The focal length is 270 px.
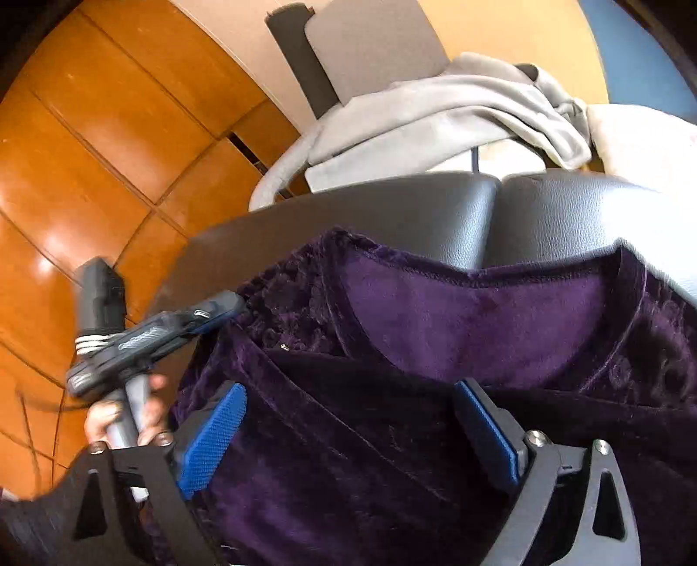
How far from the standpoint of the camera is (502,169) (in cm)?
32.4

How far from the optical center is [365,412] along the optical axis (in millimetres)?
132

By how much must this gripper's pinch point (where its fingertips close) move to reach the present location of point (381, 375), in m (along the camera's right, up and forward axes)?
(0.015, 0.000, 0.001)

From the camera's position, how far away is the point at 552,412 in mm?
80

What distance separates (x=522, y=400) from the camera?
89 mm

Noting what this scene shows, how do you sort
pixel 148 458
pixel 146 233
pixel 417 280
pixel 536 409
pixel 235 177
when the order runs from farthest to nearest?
pixel 235 177
pixel 146 233
pixel 417 280
pixel 536 409
pixel 148 458

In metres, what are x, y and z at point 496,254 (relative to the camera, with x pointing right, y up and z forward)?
(0.094, 0.031, 0.151)

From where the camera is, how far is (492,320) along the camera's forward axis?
0.416 ft

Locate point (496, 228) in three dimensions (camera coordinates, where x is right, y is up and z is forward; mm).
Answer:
(102, 52, 161)

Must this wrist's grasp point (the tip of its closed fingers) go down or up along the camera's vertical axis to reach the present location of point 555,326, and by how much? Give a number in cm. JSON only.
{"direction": "up", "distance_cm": 2.5}

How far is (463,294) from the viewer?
0.143 m

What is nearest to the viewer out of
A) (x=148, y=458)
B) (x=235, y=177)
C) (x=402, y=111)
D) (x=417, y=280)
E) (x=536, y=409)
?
(x=148, y=458)

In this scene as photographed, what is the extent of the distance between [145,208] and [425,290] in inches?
38.06

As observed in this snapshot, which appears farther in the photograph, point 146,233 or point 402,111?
point 146,233

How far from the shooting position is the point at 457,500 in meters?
0.084

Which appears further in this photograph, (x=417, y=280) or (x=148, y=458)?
(x=417, y=280)

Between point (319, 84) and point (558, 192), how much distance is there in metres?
0.880

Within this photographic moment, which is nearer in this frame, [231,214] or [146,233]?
[146,233]

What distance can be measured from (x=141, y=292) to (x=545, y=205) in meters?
1.026

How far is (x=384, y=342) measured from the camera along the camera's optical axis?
15.0 cm

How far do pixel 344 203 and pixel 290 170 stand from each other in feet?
1.293

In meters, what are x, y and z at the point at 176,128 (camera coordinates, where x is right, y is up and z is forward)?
(-0.640, 0.649, 0.682)

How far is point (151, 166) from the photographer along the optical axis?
65.9cm

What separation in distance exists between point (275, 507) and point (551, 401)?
0.148m

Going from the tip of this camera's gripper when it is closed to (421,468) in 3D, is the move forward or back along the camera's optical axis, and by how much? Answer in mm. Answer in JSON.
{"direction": "back", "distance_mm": 29}

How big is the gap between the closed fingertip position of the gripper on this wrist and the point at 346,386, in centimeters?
1.4

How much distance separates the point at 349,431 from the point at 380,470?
1.07 inches
